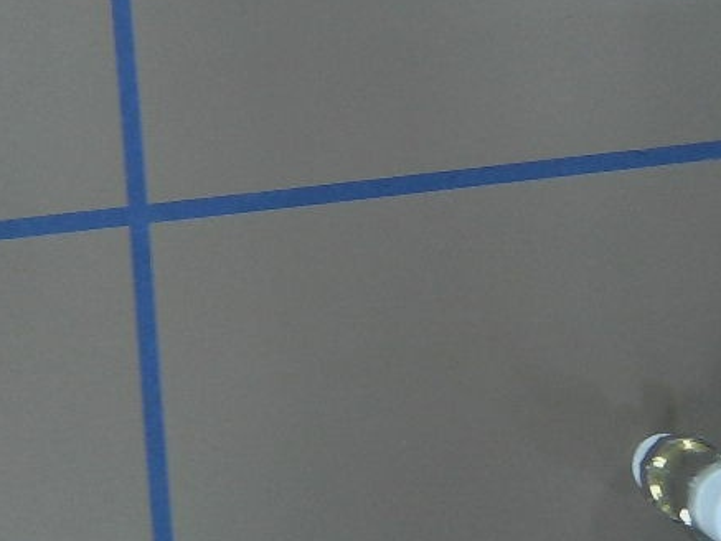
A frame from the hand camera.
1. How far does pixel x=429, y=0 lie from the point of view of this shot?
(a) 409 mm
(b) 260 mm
(a)
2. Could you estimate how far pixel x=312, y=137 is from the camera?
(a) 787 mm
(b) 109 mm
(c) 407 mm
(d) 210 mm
(c)
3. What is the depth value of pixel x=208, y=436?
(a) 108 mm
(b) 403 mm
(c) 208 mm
(b)
